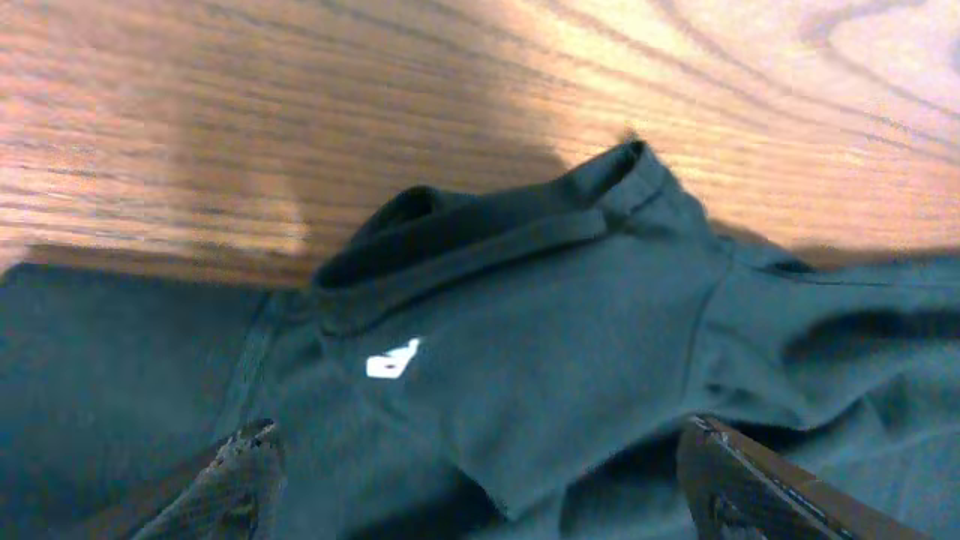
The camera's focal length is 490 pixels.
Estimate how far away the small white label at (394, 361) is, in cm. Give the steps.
Actual size ≈ 1.7 cm
Edges: (366, 374), (415, 353)
Size in pixels = √((415 − 366)² + (374 − 353)²) = 53 px
Distance from the camera = focal length × actual size / size in pixels = 490 × 1.7 / 53 = 15.7 cm
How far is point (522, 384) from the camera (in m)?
0.168
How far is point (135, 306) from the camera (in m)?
0.141
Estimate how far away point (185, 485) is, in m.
0.066
